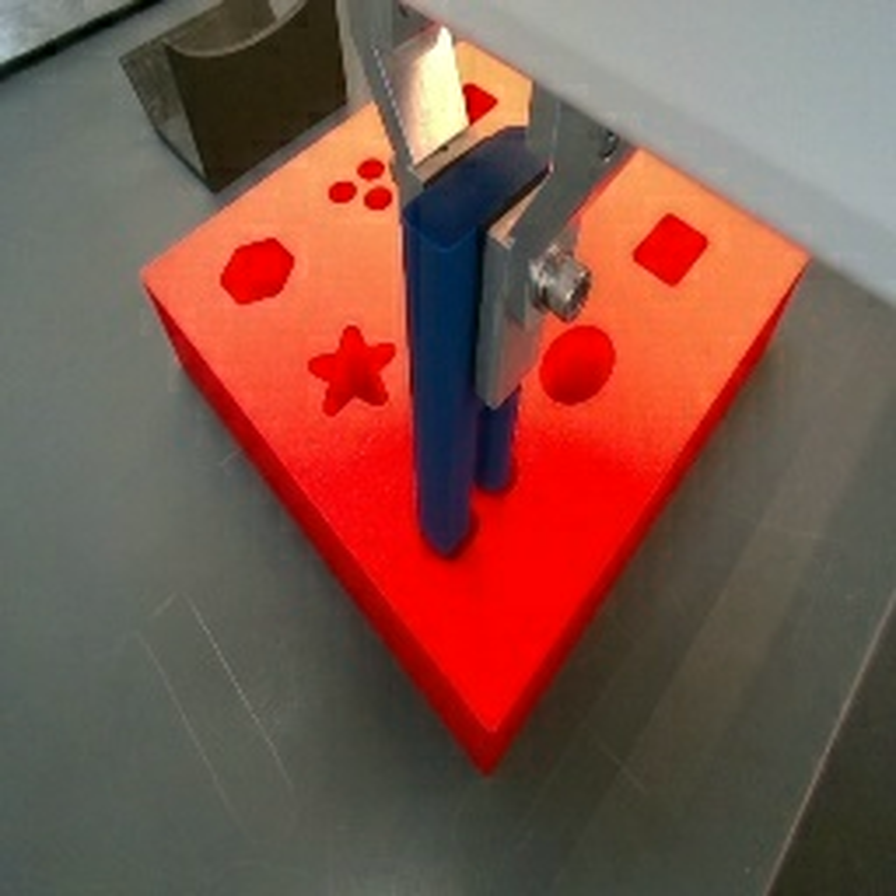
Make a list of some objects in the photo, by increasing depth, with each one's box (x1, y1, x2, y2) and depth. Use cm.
- red shape sorting board: [144, 108, 805, 770]; 24.5 cm
- dark curved block: [122, 0, 346, 189]; 34.6 cm

